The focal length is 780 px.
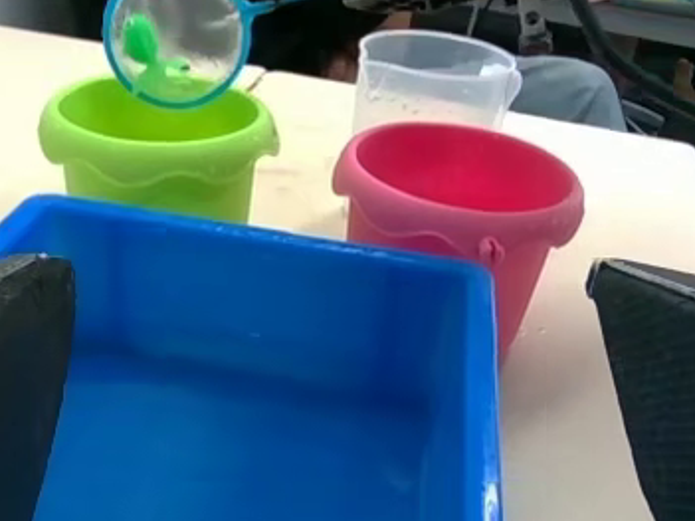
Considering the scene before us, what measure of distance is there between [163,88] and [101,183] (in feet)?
0.219

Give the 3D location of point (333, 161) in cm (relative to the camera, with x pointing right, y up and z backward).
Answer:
(-1.1, 6.7, -53.8)

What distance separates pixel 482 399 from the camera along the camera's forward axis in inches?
9.14

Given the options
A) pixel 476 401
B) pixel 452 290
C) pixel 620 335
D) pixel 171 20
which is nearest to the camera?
pixel 620 335

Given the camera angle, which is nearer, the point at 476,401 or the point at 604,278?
the point at 604,278

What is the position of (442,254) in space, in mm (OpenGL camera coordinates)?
(37, 2, -318)

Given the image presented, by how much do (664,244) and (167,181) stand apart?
310 millimetres

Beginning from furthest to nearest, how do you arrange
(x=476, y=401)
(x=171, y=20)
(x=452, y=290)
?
(x=171, y=20)
(x=452, y=290)
(x=476, y=401)

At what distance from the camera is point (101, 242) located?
31.2 centimetres

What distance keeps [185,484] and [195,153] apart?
0.146 metres

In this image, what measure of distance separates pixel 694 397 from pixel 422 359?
9.18 inches

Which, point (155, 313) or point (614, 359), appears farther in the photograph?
point (155, 313)

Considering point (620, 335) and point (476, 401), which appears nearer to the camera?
point (620, 335)

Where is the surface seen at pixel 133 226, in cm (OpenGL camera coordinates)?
(-8.6, 1.3, -30.9)

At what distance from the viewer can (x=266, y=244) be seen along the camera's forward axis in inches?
12.00

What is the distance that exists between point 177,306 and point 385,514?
0.122 metres

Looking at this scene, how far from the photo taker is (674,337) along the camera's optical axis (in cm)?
8.2

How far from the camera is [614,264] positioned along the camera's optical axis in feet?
0.319

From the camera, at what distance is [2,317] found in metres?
0.069

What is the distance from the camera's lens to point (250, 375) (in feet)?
1.060

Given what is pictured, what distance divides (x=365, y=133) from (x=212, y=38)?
0.292 ft

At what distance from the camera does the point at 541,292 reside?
425mm

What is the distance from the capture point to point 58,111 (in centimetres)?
34.9
